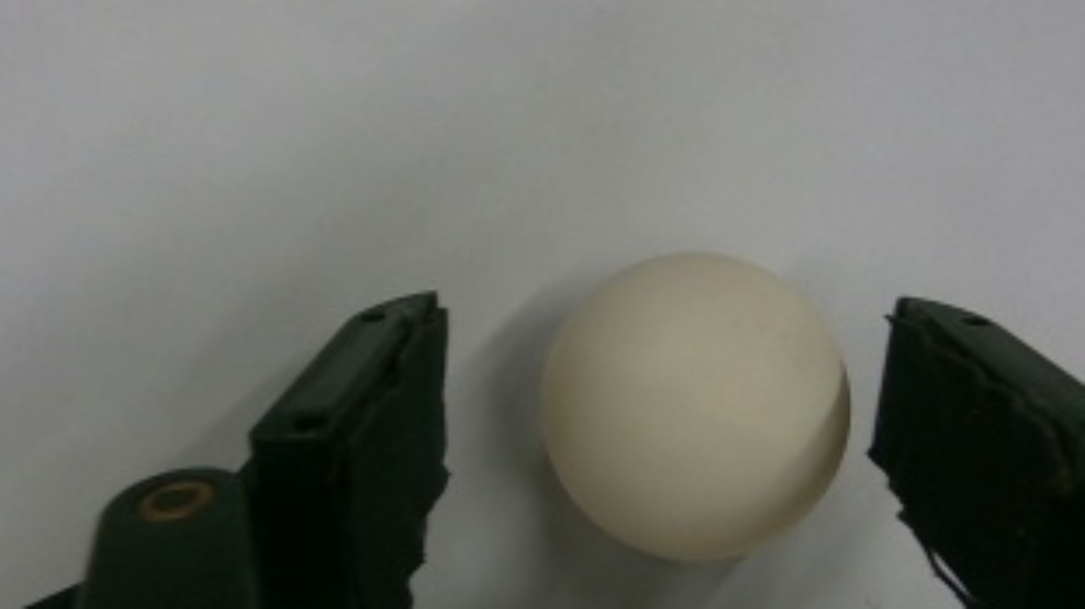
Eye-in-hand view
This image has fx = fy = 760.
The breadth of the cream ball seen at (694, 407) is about 3.7 centimeters.
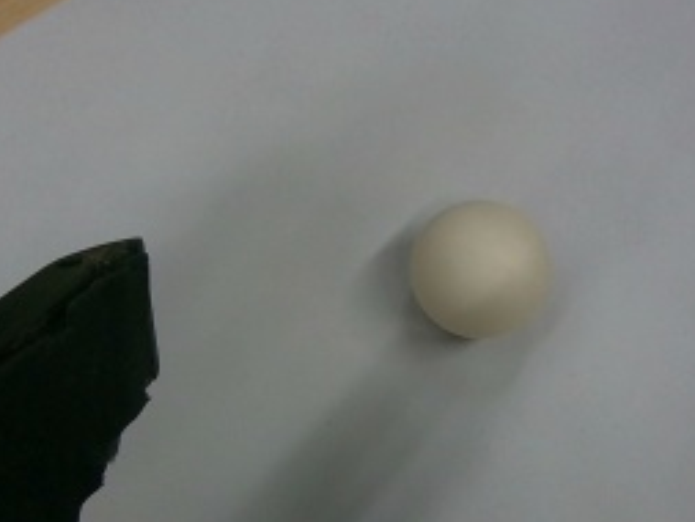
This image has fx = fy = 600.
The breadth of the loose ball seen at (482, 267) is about 4.0 centimeters.
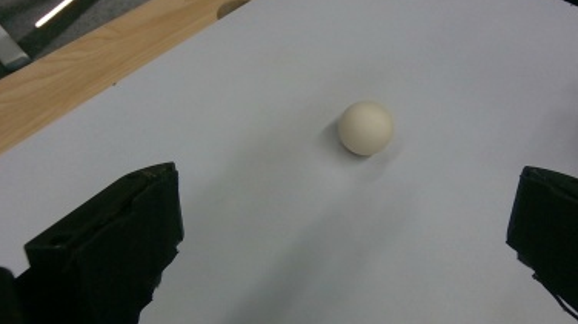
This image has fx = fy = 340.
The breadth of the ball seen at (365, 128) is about 4.1 centimeters.
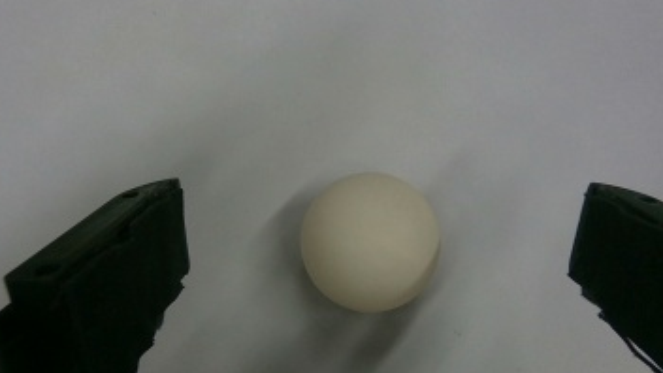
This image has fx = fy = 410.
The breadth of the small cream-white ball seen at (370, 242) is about 3.8 centimeters.
